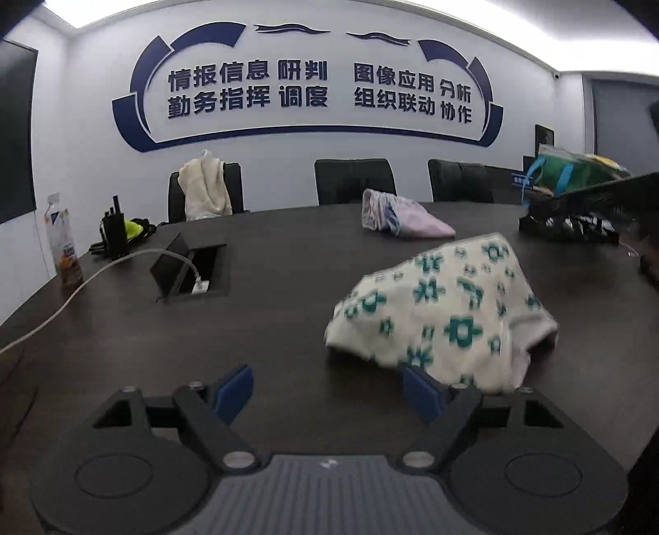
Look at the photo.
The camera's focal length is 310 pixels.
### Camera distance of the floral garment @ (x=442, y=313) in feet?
0.8

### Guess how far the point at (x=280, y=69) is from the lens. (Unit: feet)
7.1

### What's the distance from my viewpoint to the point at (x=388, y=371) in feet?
0.9

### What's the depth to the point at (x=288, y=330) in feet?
1.2

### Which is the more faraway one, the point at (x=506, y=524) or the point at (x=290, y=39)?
point at (x=290, y=39)

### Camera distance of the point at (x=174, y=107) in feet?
6.8

